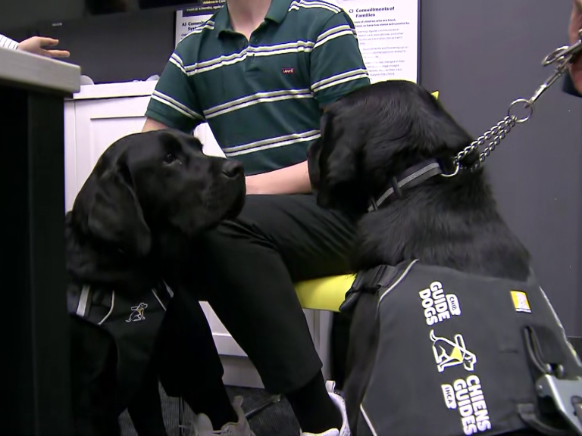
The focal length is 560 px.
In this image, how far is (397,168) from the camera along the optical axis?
90 cm

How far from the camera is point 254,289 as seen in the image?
1023 mm

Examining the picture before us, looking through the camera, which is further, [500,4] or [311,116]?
[500,4]

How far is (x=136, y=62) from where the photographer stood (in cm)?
235

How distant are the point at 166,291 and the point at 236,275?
129 millimetres

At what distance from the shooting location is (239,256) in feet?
3.41

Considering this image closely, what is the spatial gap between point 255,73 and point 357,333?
0.70m

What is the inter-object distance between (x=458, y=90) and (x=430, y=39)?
21 centimetres

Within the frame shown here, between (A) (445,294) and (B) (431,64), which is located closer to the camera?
(A) (445,294)

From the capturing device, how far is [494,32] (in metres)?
1.98

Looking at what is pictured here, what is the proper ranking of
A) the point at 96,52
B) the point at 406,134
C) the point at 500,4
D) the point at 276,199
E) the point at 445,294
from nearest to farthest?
the point at 445,294 < the point at 406,134 < the point at 276,199 < the point at 500,4 < the point at 96,52

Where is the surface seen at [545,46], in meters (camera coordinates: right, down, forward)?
(0.89, -0.60, 1.93)

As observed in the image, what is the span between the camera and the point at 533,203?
76.9 inches

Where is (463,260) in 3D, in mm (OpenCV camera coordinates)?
(230, 57, 744)

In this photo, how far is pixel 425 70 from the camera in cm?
206

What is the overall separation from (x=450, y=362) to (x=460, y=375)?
0.02 meters

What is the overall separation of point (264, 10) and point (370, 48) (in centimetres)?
83

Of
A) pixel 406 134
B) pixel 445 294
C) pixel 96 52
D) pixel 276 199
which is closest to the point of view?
pixel 445 294

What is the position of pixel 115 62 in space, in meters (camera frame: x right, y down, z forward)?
(-0.73, -0.65, 2.37)

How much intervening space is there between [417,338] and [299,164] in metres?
0.59

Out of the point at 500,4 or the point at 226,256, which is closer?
the point at 226,256

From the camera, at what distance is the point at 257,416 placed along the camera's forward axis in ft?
5.13

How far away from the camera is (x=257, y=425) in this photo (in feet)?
4.95
